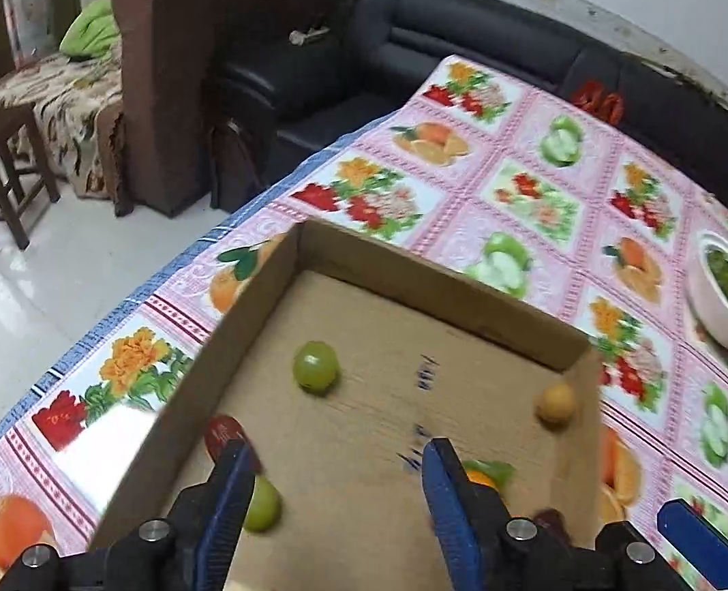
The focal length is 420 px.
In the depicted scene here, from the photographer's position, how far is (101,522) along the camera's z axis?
0.120 meters

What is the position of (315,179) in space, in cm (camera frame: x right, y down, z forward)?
(-3.9, -9.8, 34.5)

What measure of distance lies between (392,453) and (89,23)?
2491 mm

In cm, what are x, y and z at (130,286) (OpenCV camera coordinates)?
(-74.6, -4.4, 120.6)

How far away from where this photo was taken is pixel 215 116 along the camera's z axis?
120.9 centimetres

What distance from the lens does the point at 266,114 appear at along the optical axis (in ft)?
3.649

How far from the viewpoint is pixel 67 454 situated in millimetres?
164

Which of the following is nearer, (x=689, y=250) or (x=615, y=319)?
(x=615, y=319)

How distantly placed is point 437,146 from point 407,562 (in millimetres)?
374

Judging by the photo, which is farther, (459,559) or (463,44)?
(463,44)

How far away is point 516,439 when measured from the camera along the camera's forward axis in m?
0.222

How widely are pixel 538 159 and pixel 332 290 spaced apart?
30.9cm

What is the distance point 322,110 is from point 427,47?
46.4 cm

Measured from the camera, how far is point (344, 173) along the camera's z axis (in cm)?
35.7

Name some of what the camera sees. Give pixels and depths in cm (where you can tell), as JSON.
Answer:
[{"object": "smaller green grape", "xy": [262, 504]}, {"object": "shallow cardboard box", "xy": [419, 285], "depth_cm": 25.6}, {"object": "tan round fruit", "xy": [555, 402], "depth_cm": 22.3}, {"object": "black sofa", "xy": [494, 49], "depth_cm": 120.3}]

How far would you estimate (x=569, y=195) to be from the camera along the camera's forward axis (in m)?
0.407

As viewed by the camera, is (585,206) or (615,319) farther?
(585,206)

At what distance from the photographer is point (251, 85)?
108.6 cm
